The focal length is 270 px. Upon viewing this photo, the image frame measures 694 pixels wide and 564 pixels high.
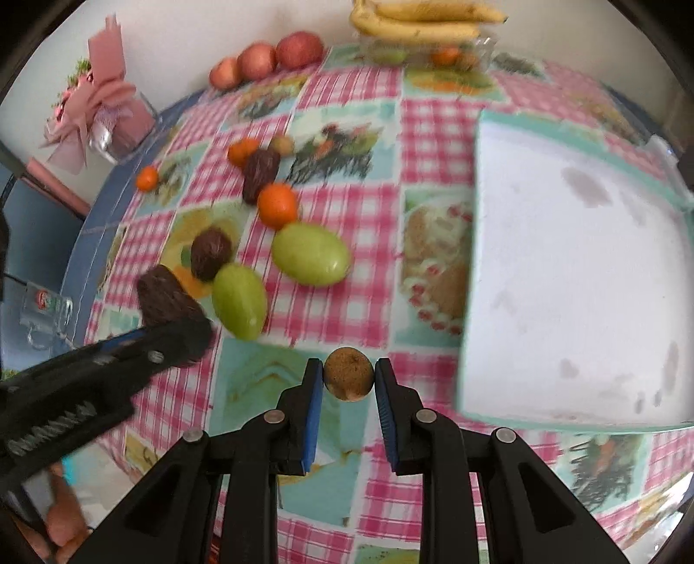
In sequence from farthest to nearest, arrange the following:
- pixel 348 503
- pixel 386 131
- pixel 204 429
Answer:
pixel 386 131 > pixel 204 429 > pixel 348 503

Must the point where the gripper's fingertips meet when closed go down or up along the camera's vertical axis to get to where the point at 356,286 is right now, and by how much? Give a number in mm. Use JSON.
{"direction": "up", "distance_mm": 44}

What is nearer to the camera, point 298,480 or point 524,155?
point 298,480

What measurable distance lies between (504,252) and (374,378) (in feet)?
0.39

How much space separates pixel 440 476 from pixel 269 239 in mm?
198

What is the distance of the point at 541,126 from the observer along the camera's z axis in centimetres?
14.7

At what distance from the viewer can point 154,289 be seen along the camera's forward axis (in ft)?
0.34

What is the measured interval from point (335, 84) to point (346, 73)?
41 mm

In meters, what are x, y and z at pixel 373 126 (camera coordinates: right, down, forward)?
(0.027, -0.167, 0.219)

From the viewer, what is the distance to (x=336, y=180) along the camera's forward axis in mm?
207

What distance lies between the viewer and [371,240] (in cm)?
18.3

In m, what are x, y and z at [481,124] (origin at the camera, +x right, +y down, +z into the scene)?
(0.118, -0.152, 0.173)

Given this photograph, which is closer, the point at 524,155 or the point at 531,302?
the point at 531,302

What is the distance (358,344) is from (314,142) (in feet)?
0.65

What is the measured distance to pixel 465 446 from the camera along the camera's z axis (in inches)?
2.66

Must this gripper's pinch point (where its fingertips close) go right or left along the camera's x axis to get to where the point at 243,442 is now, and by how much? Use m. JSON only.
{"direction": "left", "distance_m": 0.031}

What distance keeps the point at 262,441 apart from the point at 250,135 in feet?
1.06

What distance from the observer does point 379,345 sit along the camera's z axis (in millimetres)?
160

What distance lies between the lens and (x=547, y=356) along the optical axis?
0.420 ft

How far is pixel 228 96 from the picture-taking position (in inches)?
13.08

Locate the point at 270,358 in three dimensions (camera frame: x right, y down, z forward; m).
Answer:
(-0.051, 0.041, 0.174)

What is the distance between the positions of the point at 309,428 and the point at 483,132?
0.25 m

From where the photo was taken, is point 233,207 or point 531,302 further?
point 233,207

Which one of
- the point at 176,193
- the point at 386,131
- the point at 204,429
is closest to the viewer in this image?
the point at 204,429

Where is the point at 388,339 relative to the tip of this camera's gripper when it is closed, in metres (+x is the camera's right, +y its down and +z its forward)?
(0.025, -0.011, 0.031)

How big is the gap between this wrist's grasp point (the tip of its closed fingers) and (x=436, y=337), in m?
0.06

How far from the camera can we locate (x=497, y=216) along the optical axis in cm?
16.2
